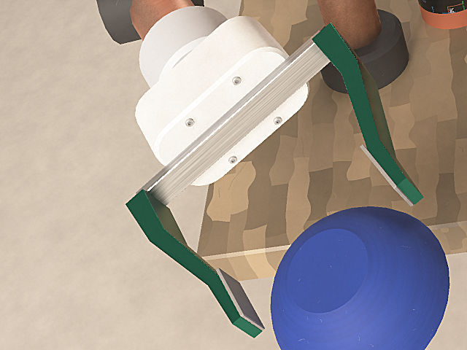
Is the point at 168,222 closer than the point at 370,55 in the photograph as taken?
Yes

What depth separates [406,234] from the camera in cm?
42.4

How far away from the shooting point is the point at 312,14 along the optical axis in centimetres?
82.1

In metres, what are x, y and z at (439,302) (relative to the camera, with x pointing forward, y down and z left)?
(0.413, 0.055, -0.089)

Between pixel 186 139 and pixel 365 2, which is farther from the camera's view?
pixel 365 2

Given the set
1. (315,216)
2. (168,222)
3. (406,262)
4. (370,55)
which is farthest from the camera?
(370,55)

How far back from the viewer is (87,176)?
73.06 inches

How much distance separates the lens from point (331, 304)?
0.413 meters

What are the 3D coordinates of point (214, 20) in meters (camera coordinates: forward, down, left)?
(0.554, -0.090, 0.011)

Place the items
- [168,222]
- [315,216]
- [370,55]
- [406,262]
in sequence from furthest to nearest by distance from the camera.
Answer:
[370,55]
[315,216]
[168,222]
[406,262]

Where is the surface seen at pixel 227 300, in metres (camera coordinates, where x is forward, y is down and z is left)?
(0.455, 0.060, 0.003)

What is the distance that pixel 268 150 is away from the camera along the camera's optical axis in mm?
714

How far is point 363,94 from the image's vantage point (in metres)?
0.468

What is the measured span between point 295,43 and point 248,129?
0.288 metres

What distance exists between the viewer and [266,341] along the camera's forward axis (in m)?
1.430

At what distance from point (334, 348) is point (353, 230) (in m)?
0.053

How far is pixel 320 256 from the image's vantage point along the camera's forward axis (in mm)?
429

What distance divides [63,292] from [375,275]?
4.260 feet

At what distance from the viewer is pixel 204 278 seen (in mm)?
470

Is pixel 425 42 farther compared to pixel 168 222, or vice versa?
pixel 425 42

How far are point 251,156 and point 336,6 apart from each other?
0.415ft

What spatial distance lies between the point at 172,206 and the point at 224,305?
1.263 meters

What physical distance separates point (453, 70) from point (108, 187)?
1177mm
